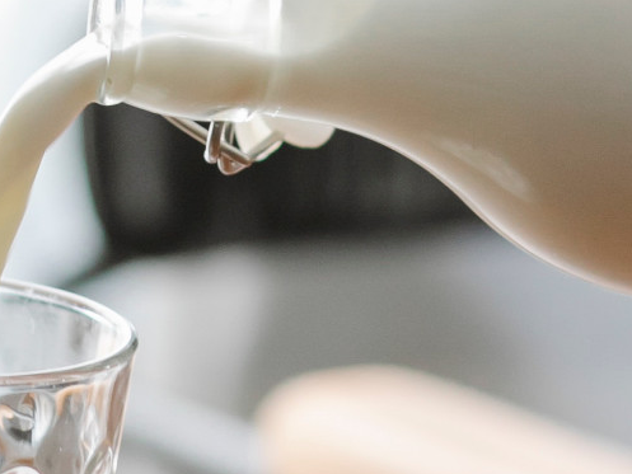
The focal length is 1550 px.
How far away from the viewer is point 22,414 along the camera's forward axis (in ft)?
1.11

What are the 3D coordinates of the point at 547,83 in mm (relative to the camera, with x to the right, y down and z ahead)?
(60, -40, 408)

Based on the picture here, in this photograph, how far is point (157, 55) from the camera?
1.25 feet

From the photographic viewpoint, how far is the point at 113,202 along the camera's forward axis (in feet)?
7.15

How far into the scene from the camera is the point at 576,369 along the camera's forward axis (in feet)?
8.75

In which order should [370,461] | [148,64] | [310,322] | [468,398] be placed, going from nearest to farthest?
[148,64] < [370,461] < [468,398] < [310,322]

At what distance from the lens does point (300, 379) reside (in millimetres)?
2155

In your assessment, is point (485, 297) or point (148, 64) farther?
point (485, 297)

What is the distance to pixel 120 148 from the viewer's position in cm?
217

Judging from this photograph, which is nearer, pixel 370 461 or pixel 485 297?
pixel 370 461

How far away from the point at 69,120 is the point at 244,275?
207 cm

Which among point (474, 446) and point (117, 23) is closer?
point (117, 23)

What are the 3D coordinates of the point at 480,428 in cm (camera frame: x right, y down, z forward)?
(20, 24, 196)

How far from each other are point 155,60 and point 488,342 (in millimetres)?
2342

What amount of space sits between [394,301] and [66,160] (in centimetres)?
76

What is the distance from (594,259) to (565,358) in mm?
2265

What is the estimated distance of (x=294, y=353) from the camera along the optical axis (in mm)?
2532

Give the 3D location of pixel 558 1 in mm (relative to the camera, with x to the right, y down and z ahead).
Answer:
(63, -61, 407)

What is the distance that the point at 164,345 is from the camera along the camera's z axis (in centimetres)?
236

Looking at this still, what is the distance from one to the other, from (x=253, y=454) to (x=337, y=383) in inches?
6.8

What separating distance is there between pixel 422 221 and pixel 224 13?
7.49ft

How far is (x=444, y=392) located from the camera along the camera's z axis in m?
2.13

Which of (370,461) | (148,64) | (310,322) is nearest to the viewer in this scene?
(148,64)
